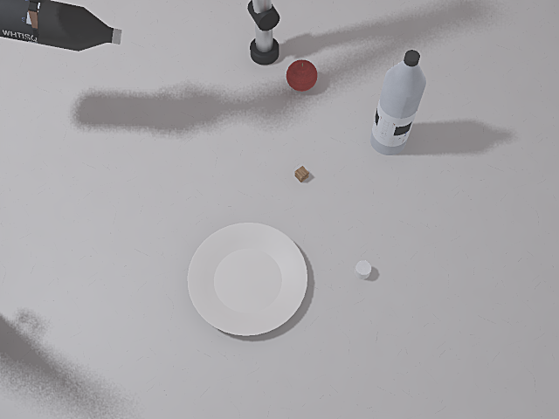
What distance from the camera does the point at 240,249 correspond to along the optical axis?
1399 millimetres

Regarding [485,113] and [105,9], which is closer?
[485,113]

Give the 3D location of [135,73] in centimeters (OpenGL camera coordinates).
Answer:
(-37.3, 35.3, -162.4)

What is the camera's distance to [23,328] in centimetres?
132.0

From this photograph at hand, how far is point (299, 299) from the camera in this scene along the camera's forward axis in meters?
1.328

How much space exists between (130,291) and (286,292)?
338 millimetres

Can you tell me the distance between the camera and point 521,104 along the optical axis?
1.586 meters

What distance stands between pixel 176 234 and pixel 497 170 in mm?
775

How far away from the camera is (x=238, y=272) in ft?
4.509

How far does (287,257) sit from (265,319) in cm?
14.7

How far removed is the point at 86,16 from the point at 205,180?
17.69 inches

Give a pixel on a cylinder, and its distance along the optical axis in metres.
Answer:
[362, 270], 1.354 metres

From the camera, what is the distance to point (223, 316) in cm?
132.2

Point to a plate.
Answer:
(247,278)

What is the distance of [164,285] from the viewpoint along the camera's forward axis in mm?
1364

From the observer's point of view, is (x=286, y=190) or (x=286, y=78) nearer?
(x=286, y=190)

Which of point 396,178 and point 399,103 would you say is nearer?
point 399,103

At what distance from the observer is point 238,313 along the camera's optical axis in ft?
4.367

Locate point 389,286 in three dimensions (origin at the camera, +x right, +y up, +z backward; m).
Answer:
(0.242, -0.169, -1.366)
